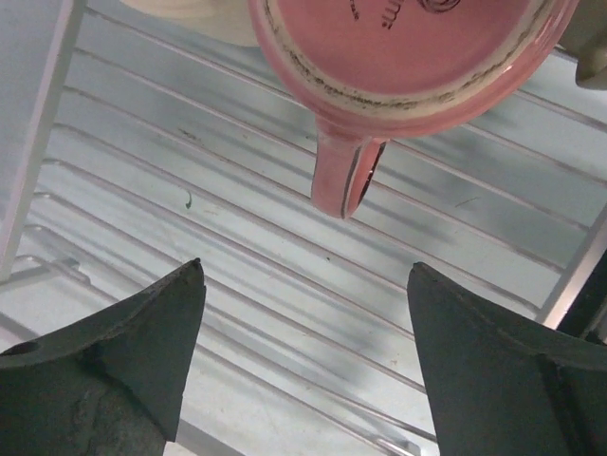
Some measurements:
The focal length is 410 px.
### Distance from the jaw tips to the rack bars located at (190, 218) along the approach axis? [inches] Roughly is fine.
That'd be 4 inches.

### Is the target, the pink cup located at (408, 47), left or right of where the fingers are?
That's right.

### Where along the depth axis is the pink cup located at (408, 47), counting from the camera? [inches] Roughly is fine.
4 inches.

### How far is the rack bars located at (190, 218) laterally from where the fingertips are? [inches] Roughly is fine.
About 3 inches to the left.

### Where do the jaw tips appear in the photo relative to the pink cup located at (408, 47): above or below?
In the photo, the jaw tips are below the pink cup located at (408, 47).

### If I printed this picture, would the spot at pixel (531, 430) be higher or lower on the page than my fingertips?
In the picture, the spot at pixel (531, 430) appears lower than the fingertips.

